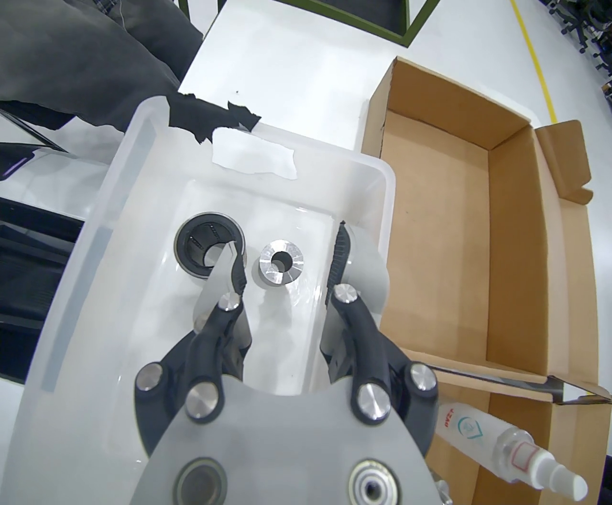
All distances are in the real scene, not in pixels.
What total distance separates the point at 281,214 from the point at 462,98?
278mm

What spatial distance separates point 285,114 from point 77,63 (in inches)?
12.77

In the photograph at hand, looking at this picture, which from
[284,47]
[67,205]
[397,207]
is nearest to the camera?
[397,207]

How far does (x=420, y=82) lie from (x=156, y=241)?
35.9 centimetres

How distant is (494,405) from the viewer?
245 millimetres

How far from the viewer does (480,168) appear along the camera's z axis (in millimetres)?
325

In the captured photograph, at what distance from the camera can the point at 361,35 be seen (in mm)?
349

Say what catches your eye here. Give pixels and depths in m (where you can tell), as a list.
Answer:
- silver ring (281, 261)
- black bearing (211, 243): 0.205 m

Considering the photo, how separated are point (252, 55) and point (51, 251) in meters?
0.584

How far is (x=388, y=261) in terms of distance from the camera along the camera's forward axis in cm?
26.7

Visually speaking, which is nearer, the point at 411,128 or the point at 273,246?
the point at 273,246

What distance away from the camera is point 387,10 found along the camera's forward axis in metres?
0.675

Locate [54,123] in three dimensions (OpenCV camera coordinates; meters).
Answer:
(-0.449, -0.224, 0.382)

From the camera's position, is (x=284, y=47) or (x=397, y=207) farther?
(x=284, y=47)

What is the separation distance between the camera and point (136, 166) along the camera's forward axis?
0.532 ft

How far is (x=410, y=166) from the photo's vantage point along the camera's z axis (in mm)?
302

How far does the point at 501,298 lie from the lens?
26.5 centimetres

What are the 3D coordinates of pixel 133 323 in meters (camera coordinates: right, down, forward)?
(-0.155, 0.073, 0.210)
